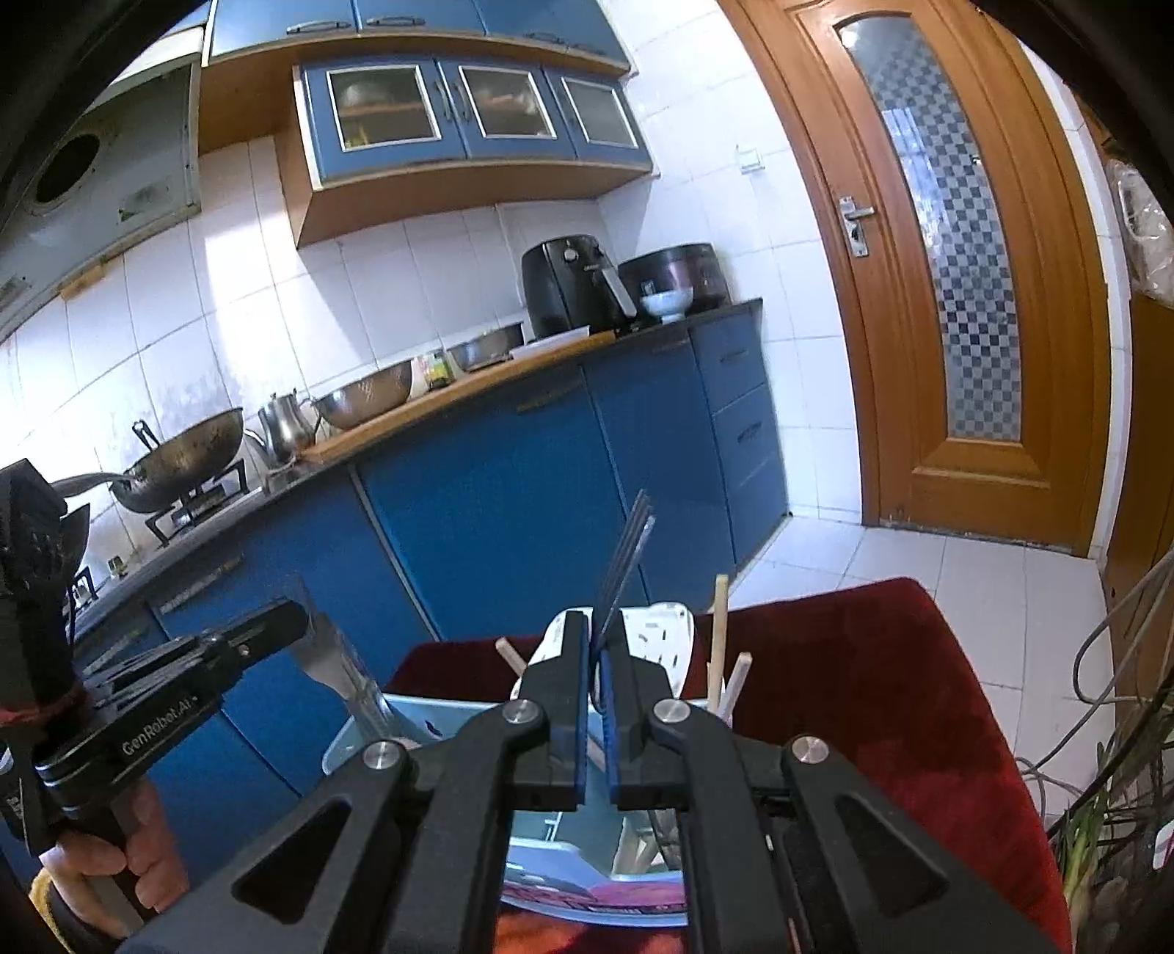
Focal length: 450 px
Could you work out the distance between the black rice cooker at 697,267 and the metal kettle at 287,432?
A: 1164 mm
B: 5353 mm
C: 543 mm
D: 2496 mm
A: 1164 mm
